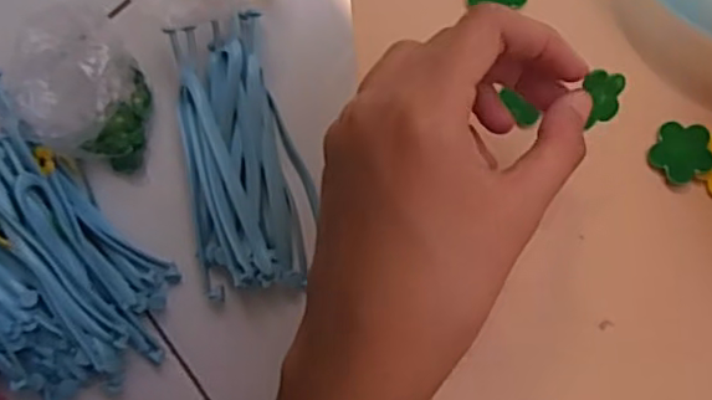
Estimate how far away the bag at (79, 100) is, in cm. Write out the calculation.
Opposite edges: (78, 5), (78, 156)
Real size ≈ 11.2 cm
Apparent size = 156 - 5 = 151 px
Focal length ≈ 760 px
Distance = focal length × real size / apparent size = 760 × 11.2 / 151 = 56.4 cm
